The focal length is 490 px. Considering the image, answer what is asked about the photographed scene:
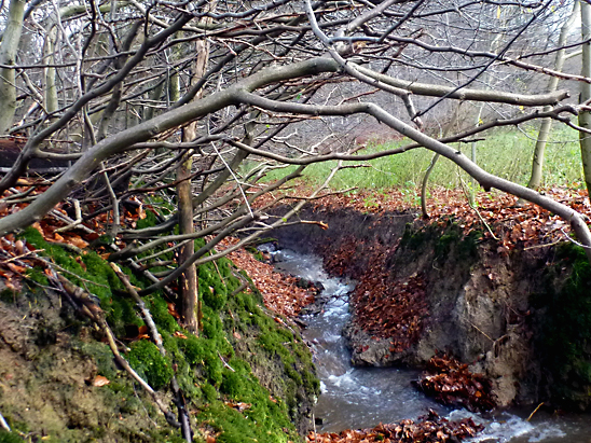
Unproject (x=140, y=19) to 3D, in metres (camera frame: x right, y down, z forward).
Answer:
(-0.88, -1.17, 2.97)

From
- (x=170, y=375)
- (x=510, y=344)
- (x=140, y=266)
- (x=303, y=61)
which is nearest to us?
(x=303, y=61)

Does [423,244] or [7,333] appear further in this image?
[423,244]

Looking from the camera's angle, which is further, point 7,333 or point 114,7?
point 114,7

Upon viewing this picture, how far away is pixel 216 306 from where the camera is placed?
464 cm

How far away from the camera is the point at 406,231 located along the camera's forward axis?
9035 mm

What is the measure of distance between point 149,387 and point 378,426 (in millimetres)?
3858

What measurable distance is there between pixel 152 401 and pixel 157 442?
27cm

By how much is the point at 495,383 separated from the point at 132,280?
15.0ft

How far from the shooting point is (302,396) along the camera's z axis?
215 inches

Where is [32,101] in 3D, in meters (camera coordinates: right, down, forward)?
(-3.09, -1.42, 6.19)

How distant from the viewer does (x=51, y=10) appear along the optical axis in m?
4.06

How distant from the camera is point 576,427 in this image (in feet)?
16.2

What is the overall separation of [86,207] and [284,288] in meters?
6.63

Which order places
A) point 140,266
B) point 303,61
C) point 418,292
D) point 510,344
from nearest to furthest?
point 303,61 → point 140,266 → point 510,344 → point 418,292

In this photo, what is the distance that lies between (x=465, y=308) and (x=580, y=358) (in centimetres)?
160

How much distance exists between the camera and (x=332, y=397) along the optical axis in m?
6.68

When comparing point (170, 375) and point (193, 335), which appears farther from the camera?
point (193, 335)

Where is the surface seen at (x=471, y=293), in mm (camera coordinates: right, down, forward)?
(2443, 1001, 6490)

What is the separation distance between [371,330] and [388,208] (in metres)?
3.32

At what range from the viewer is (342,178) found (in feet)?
48.9

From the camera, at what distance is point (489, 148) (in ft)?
35.7

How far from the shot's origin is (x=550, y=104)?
2093 millimetres
